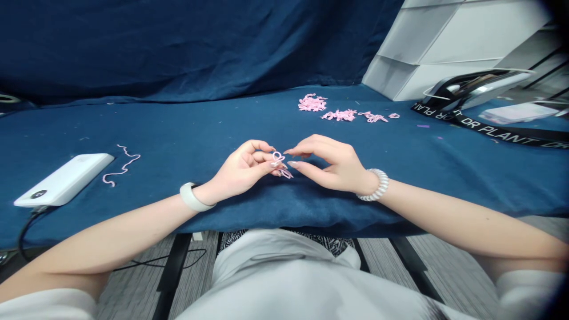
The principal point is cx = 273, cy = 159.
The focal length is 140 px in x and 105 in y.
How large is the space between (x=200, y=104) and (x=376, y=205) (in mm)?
687

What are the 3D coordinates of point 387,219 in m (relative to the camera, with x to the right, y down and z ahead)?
(0.176, 0.123, 0.216)

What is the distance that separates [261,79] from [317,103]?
244mm

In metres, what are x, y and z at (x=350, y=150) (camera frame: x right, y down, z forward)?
(0.091, -0.014, 0.165)

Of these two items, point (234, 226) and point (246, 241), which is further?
point (246, 241)

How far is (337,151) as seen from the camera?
16.1 cm

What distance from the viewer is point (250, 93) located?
0.60 meters

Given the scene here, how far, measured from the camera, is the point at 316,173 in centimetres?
17.5

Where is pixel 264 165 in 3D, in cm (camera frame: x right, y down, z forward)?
(-1.2, 1.1, 19.4)

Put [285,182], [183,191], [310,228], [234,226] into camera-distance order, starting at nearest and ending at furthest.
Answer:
[183,191] → [234,226] → [285,182] → [310,228]

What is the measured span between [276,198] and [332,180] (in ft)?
0.36

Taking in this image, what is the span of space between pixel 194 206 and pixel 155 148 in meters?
0.30

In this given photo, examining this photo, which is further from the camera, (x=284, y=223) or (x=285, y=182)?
(x=285, y=182)

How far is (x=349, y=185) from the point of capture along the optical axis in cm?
17.5

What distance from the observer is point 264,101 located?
0.54 m

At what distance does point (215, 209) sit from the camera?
0.23 m

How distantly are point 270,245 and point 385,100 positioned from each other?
2.261 ft

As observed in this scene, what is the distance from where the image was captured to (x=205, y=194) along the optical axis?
18.4cm

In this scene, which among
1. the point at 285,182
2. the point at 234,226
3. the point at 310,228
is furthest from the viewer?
the point at 310,228

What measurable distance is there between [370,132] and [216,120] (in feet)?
1.48

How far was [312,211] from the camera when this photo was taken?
0.22m

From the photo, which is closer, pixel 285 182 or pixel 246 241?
pixel 285 182

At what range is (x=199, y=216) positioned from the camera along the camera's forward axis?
0.23m
